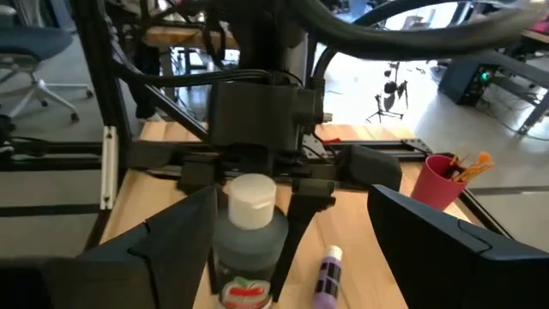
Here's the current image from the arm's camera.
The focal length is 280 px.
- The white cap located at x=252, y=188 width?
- 1.0 in
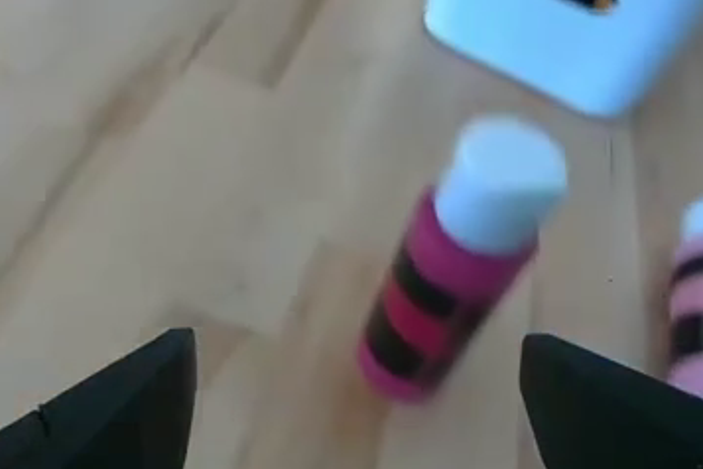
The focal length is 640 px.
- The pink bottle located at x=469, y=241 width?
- 1.2 in
